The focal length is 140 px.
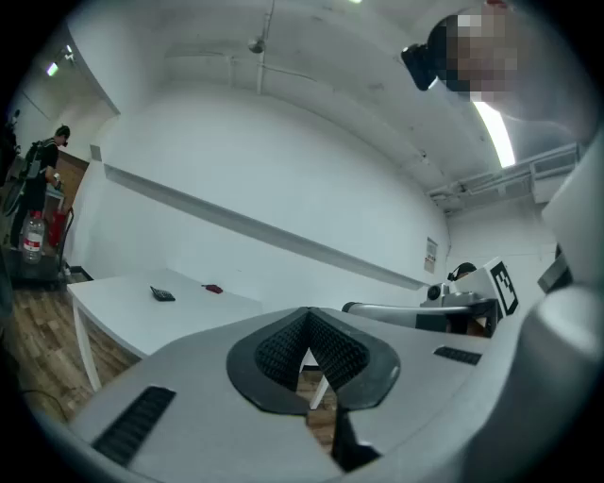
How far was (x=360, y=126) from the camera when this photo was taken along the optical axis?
1218 mm

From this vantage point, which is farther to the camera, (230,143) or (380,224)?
(380,224)

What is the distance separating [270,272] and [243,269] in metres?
0.219

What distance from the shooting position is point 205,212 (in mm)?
1062

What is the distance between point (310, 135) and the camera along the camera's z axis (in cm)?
119.4

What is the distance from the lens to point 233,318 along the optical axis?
78.6 centimetres

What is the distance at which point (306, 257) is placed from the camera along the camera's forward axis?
1.227 m

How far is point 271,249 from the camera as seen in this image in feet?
3.827

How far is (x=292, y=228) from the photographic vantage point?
42.39 inches

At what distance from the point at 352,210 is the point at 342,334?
1.262 meters

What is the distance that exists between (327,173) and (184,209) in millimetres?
1302

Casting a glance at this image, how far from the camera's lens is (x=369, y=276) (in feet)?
4.463

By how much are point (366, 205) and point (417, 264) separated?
3.263ft

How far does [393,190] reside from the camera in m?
1.404

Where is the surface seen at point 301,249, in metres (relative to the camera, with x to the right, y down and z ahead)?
(-0.023, 0.088, 1.224)

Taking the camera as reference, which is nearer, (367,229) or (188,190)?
(188,190)

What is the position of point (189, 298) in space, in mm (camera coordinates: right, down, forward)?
(-756, 391, 748)

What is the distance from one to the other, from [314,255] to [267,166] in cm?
85.2

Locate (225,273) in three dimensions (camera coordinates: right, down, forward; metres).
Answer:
(-0.648, 0.278, 1.065)

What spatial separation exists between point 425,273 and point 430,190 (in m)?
1.137

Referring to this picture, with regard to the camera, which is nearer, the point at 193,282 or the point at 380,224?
the point at 193,282
